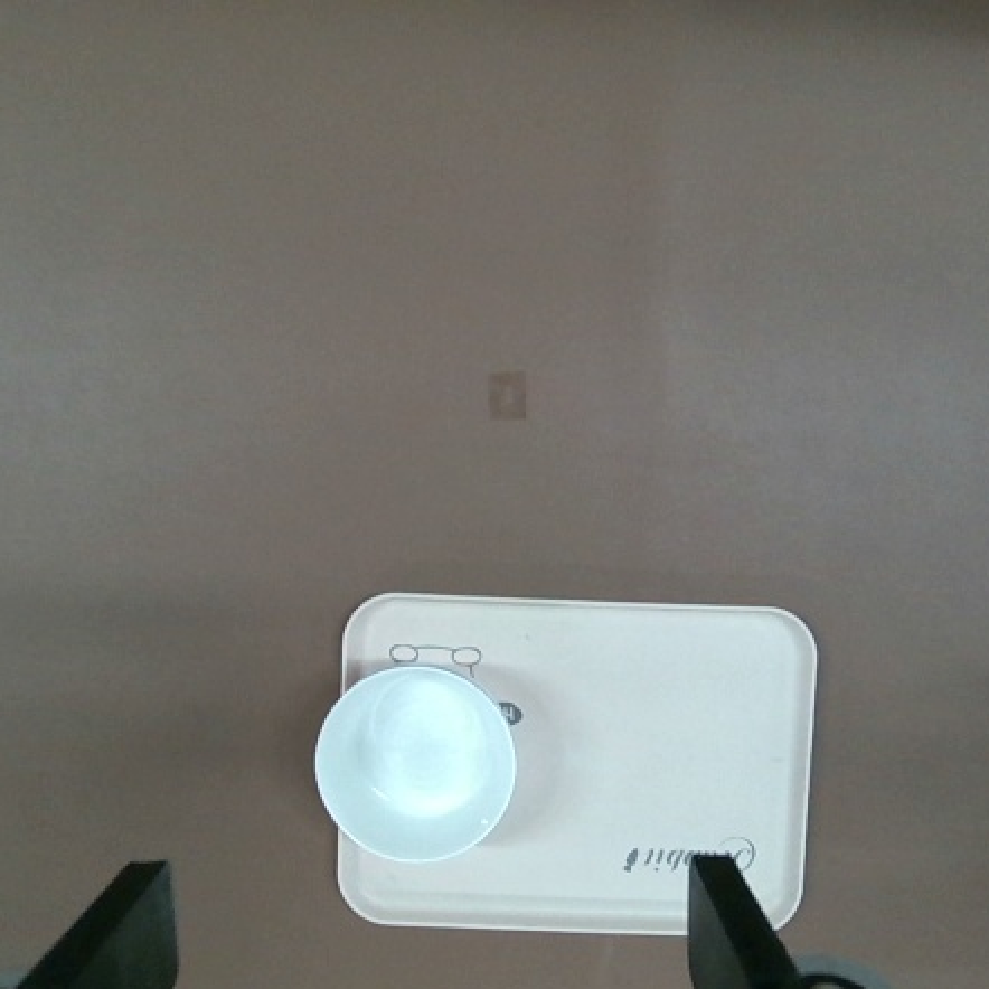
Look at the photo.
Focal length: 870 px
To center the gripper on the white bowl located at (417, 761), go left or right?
left
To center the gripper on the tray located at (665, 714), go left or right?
right
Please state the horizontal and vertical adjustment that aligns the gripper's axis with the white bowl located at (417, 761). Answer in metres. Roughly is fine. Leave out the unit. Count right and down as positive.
(-0.04, 0.11)
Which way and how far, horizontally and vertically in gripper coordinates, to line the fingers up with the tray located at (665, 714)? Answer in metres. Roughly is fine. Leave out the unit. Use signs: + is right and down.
(0.12, 0.08)
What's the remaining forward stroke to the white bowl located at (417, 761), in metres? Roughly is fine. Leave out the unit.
0.38
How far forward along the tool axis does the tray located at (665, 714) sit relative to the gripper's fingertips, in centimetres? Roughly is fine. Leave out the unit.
40
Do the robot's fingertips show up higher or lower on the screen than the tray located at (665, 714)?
lower
